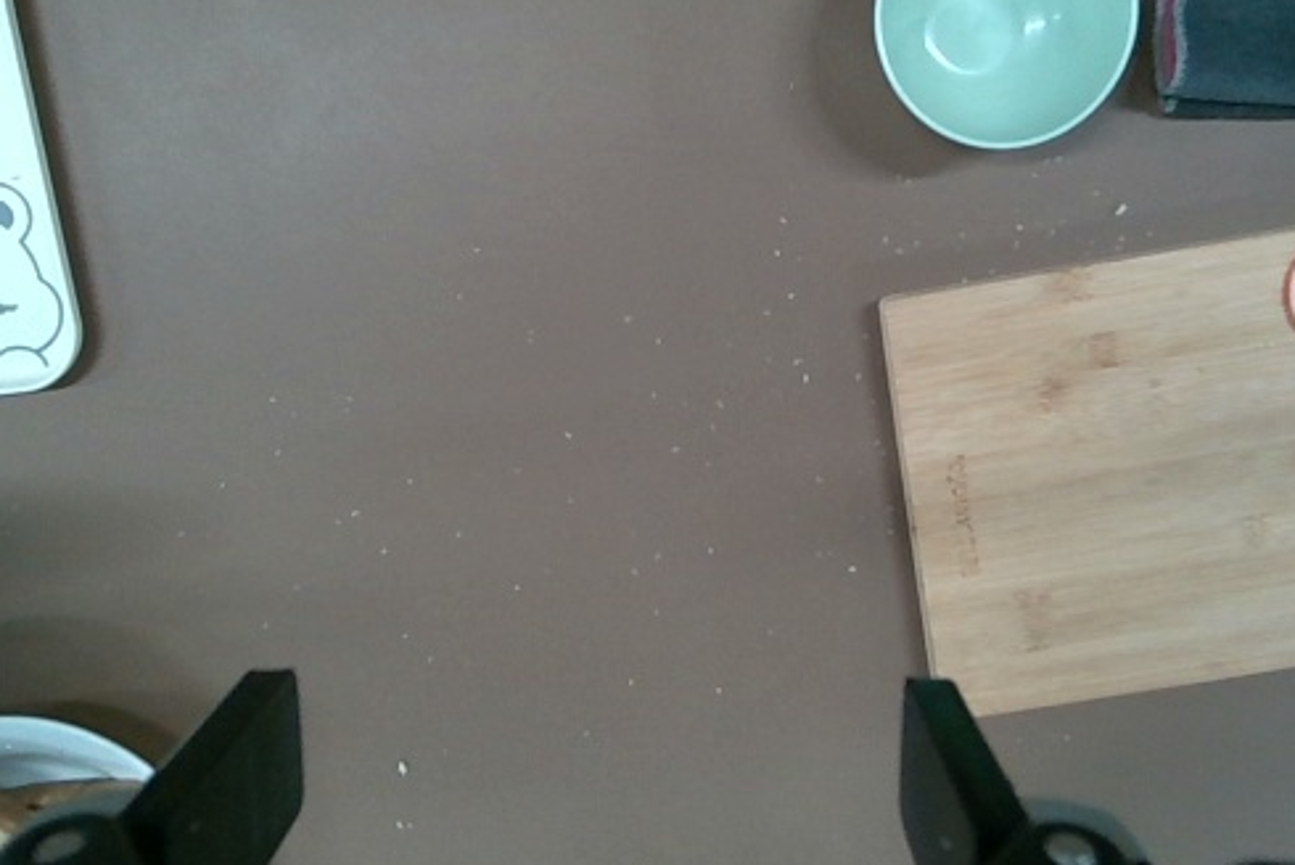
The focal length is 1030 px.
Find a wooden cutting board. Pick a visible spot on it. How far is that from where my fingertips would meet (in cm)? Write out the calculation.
Where the fingertips would meet: pixel (610, 702), depth ≈ 16.4 cm
Wooden cutting board: pixel (1137, 511), depth ≈ 54.0 cm
Forward = object depth - fingertip depth = 54.0 - 16.4 = 37.6 cm
Right of the fingertips ≈ 25.5 cm
Down from the fingertips ≈ 3.7 cm
Total distance = √(forward² + right² + down²) = √(37.6² + 25.5² + 3.7²) = 45.6 cm
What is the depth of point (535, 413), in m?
0.552
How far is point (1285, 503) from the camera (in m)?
0.538
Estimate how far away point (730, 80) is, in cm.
52.2
